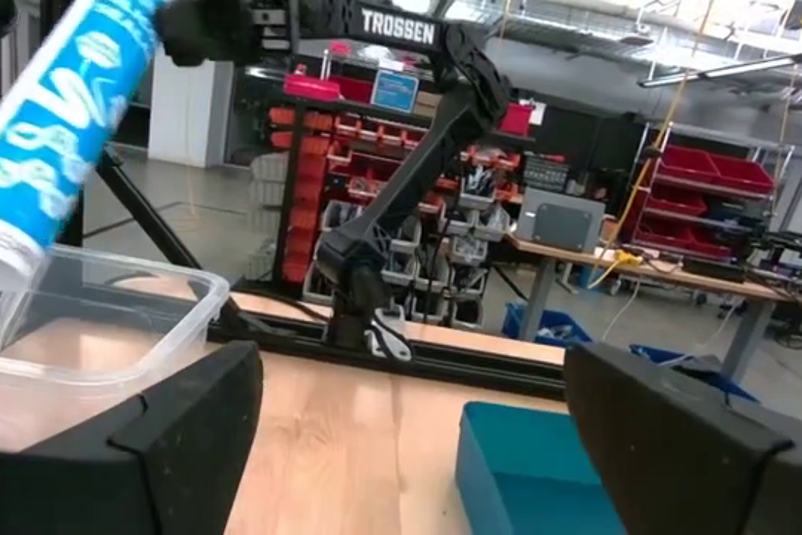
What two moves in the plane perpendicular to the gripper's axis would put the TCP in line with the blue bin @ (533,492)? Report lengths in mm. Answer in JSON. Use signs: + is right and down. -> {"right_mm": 140, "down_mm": 279}
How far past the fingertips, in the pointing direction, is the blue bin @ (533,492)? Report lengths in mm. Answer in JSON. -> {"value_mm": 234}
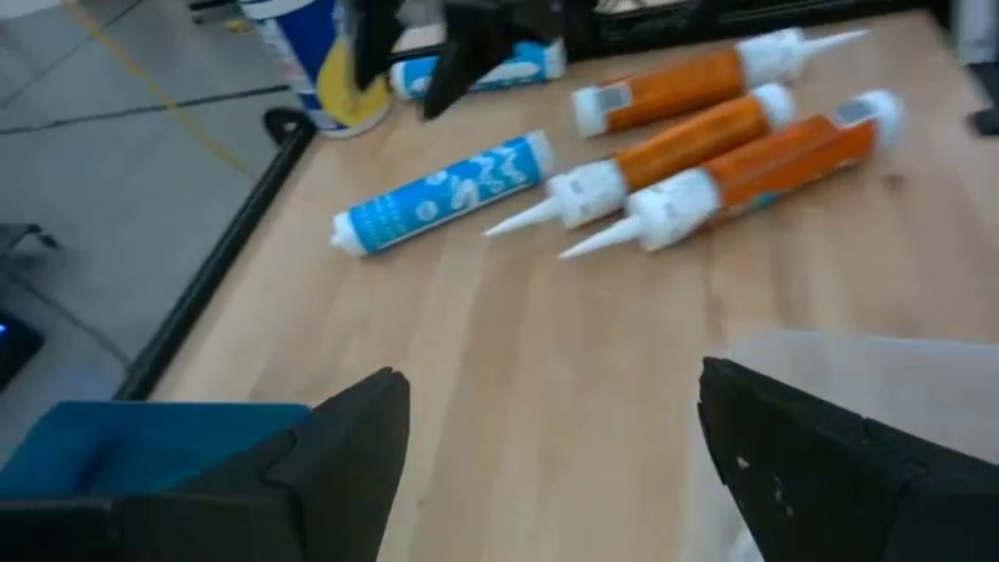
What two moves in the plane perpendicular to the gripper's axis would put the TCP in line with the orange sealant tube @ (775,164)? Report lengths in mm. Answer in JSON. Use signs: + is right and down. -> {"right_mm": 199, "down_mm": -11}
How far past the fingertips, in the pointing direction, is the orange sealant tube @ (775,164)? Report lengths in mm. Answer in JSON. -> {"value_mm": 302}
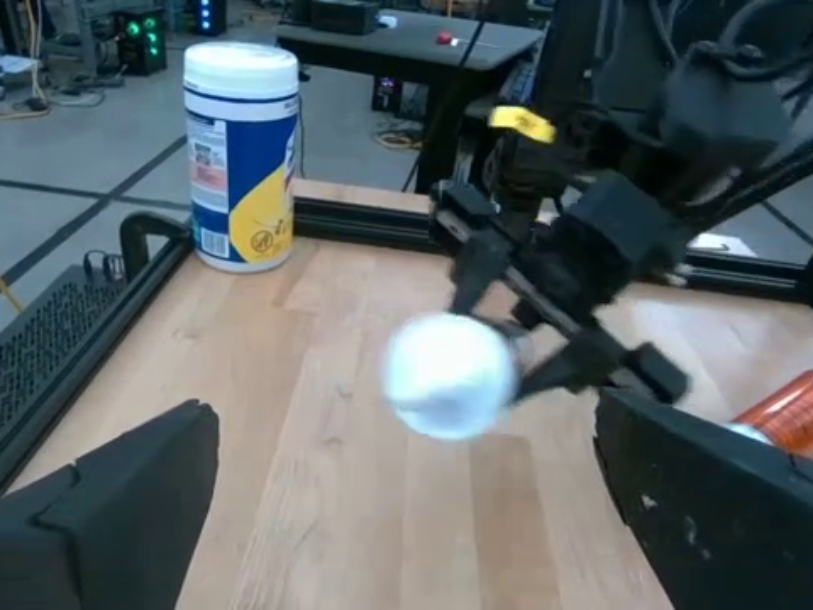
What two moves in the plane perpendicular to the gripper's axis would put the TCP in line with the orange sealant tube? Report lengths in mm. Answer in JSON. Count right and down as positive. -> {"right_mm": 319, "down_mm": 159}
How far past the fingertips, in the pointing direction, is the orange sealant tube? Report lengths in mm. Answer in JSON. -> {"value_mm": 255}
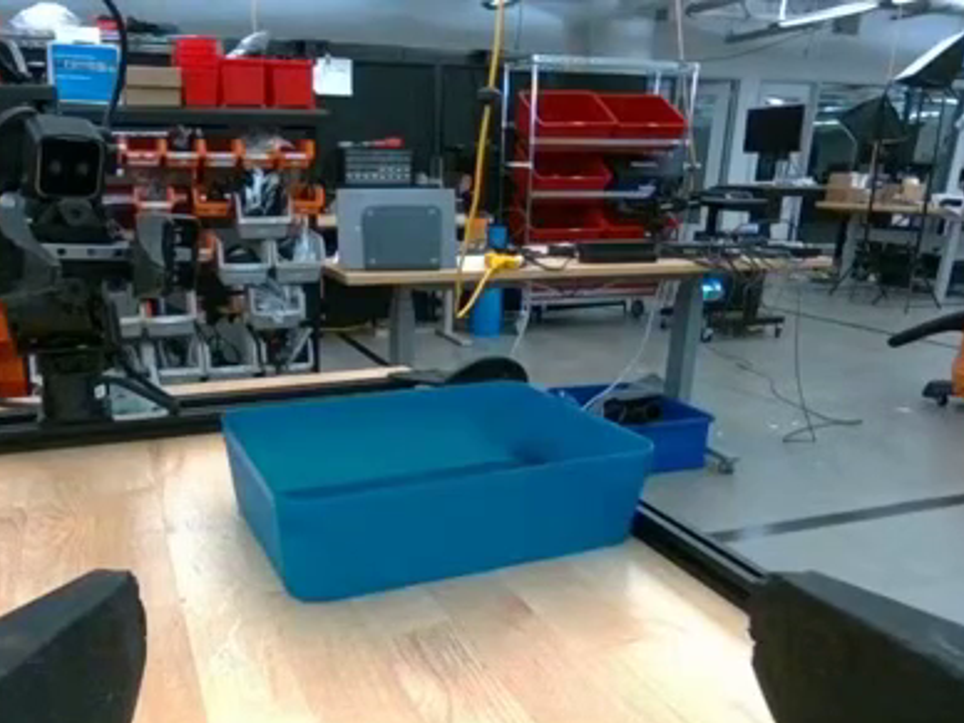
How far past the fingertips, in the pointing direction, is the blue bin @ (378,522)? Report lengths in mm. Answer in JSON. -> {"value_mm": 312}
